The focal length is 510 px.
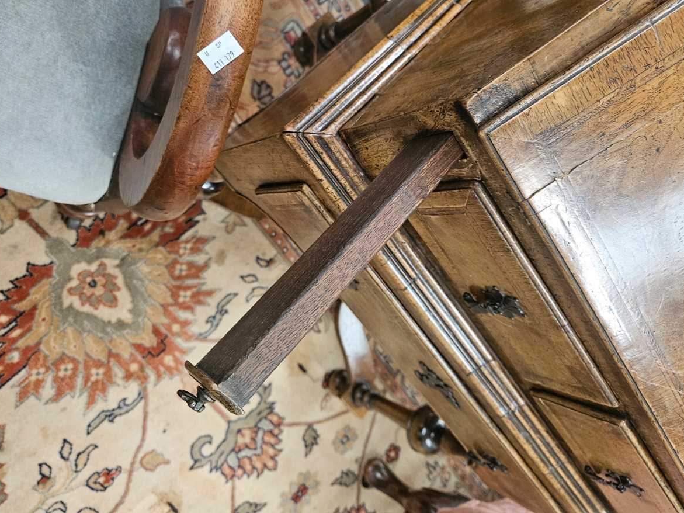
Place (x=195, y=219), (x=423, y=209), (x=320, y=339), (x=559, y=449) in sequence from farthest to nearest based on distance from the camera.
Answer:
(x=320, y=339) > (x=195, y=219) > (x=559, y=449) > (x=423, y=209)

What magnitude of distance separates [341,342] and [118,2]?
1392 millimetres

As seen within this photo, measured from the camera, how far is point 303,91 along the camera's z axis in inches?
41.6

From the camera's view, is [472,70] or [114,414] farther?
[114,414]

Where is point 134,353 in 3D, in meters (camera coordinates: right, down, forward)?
(-0.63, 0.29, 1.55)

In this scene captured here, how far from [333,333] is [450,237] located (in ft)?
4.20

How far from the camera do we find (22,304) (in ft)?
4.43

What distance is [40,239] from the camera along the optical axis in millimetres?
1369

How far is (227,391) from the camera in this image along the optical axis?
0.48 metres

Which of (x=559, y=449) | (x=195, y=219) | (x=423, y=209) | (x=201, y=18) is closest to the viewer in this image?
(x=201, y=18)

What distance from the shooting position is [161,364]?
5.27 ft

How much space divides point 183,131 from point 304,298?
25cm

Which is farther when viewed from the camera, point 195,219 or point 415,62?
point 195,219

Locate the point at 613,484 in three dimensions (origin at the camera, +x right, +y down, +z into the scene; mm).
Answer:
(542, 455, 1040)

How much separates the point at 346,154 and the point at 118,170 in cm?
42

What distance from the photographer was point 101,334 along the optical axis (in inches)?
58.3

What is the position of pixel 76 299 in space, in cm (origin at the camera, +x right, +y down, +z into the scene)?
(-75, 12, 143)

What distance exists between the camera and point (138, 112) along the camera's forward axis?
35.0 inches

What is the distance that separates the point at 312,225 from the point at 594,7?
2.01ft

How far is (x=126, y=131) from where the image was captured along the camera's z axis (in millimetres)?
895

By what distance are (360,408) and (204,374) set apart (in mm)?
1609

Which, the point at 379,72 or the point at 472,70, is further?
the point at 379,72

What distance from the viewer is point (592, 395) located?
88 cm
